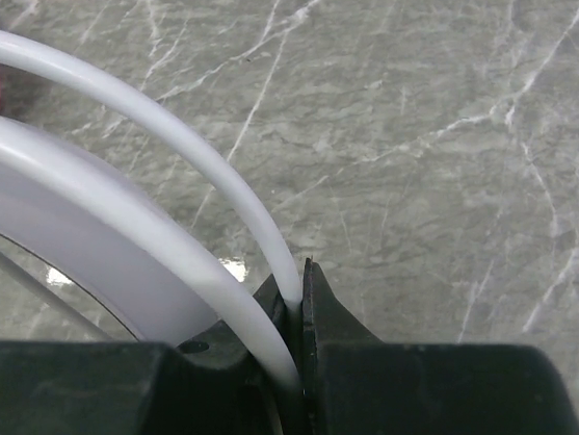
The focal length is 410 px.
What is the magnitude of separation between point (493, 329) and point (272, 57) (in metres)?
0.30

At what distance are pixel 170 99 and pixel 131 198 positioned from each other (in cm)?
33.8

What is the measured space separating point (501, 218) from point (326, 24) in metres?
0.24

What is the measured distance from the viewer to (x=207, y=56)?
38.8cm

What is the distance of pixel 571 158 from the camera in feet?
1.11

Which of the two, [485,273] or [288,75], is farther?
[288,75]

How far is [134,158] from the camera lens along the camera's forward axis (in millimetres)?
362

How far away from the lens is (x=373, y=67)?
374 mm

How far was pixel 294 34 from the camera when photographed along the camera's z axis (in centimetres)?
38.9

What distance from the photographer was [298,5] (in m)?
0.40

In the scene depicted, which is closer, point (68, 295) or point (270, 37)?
point (68, 295)

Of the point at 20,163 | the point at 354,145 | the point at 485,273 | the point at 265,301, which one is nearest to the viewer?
the point at 20,163

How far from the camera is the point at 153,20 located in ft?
1.32

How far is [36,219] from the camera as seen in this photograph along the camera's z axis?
3.18 inches

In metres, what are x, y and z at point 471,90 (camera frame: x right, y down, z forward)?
(0.165, -0.116, 0.362)

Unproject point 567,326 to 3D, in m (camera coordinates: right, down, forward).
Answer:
(0.214, 0.084, 0.301)

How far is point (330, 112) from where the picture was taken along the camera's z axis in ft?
1.19

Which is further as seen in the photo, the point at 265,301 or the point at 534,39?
the point at 534,39

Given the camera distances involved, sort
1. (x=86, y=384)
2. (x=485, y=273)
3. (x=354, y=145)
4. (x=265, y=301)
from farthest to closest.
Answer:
(x=354, y=145) → (x=485, y=273) → (x=265, y=301) → (x=86, y=384)

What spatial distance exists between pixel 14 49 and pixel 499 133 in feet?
1.18

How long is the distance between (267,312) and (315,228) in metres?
0.24

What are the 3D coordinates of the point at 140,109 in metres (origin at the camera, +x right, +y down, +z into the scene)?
(-0.032, -0.023, 0.090)

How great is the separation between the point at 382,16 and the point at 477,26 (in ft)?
0.30
